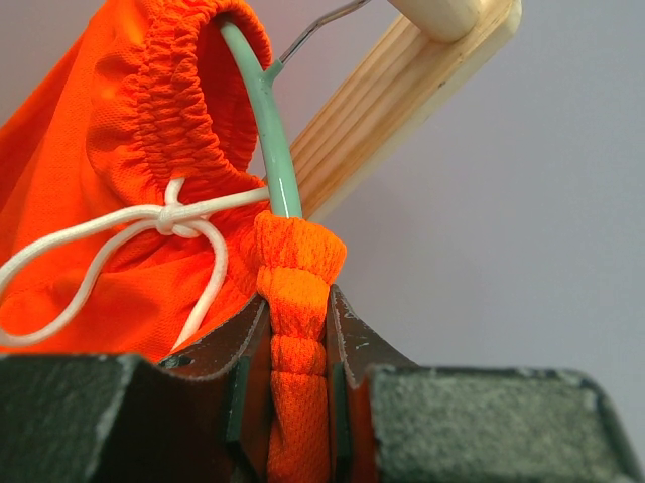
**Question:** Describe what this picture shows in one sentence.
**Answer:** A dark two-jawed gripper pinches the waistband of an orange drawstring garment that hangs from a green hanger by a wooden rack.

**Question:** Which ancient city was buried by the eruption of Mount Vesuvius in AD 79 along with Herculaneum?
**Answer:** Pompeii

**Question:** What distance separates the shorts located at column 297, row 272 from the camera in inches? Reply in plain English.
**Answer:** In camera coordinates, the shorts located at column 297, row 272 has a depth of 5.0 inches.

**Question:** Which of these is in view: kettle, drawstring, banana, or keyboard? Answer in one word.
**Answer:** Drawstring

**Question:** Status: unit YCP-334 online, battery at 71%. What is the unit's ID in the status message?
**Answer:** YCP-334

